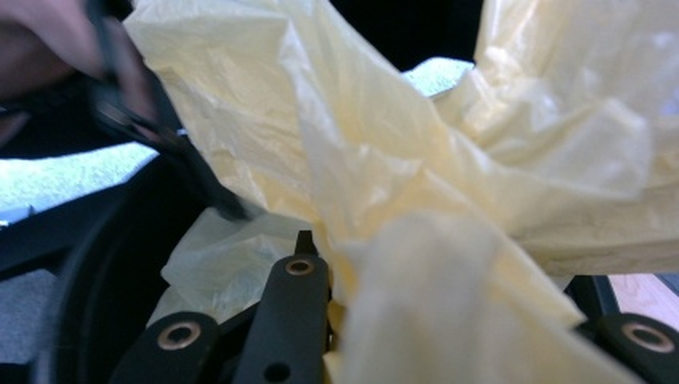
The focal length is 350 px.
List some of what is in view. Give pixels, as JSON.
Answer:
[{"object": "bag", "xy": [447, 184]}]

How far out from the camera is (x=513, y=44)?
0.14 metres

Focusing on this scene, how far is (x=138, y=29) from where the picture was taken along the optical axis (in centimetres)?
11.8

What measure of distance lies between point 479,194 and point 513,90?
5.6 cm

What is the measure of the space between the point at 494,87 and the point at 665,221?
3.02 inches

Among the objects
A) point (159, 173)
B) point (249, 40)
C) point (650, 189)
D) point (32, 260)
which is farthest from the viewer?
point (32, 260)

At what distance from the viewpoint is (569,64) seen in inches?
5.20

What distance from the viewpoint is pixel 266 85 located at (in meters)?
0.14

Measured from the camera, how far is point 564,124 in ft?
0.41

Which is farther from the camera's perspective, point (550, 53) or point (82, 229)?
point (82, 229)

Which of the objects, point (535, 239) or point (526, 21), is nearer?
point (535, 239)

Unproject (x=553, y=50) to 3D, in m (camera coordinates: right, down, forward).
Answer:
(0.085, -0.056, 0.136)

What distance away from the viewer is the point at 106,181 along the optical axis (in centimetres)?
133.4

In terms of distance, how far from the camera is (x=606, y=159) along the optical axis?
11.0cm

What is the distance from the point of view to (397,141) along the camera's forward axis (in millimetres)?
130

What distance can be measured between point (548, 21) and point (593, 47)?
0.069 feet

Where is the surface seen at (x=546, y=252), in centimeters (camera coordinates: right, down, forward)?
(6.8, 2.0, 11.4)

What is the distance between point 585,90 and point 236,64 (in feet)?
0.43
